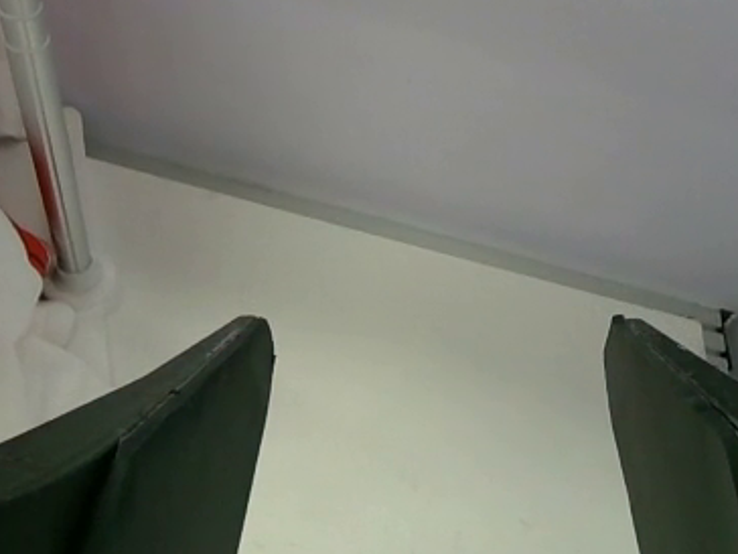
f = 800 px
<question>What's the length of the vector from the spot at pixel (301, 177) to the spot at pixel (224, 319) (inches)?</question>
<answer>about 7 inches</answer>
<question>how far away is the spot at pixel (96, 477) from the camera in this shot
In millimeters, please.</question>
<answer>about 83 millimeters</answer>
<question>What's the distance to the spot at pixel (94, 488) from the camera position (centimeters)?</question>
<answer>about 8 centimeters</answer>
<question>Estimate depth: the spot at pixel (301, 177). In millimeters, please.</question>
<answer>about 759 millimeters</answer>
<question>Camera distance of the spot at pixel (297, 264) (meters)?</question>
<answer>about 0.72 meters</answer>
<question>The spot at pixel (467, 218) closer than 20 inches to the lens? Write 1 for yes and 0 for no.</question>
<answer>0</answer>
